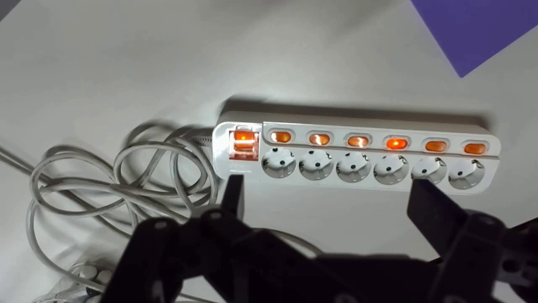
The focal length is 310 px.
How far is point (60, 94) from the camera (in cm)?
36.0
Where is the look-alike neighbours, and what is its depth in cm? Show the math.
Pixel: (435, 146)
Edge pixels: (425, 145), (447, 147)
Span in pixels = √((447 - 425)² + (147 - 145)²) = 22 px
Physical span ≈ 2.3 cm
Distance from the camera = focal length × physical span / span in pixels = 310 × 2.3 / 22 = 32.4 cm
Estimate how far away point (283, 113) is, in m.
0.35
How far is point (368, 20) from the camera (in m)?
0.32
